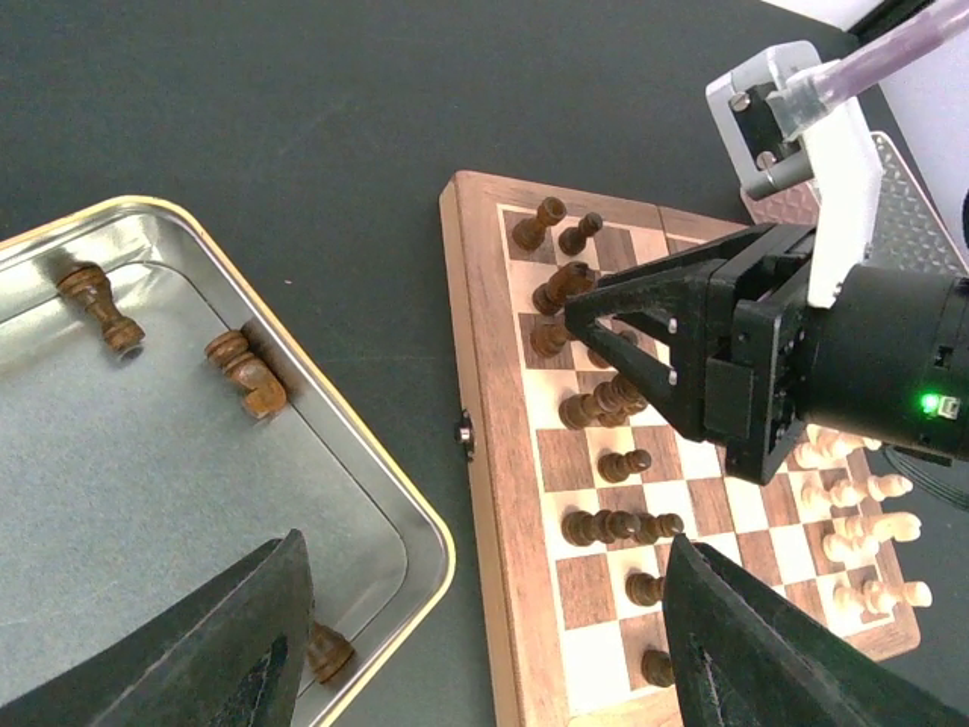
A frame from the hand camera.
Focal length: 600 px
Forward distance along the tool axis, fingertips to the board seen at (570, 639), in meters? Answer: 0.113 m
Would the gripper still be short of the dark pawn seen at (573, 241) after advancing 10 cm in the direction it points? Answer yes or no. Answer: yes
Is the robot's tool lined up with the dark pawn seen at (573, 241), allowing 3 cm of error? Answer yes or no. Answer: no
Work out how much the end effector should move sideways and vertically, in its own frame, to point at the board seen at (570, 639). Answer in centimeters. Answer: 3.4 cm right, 15.0 cm down
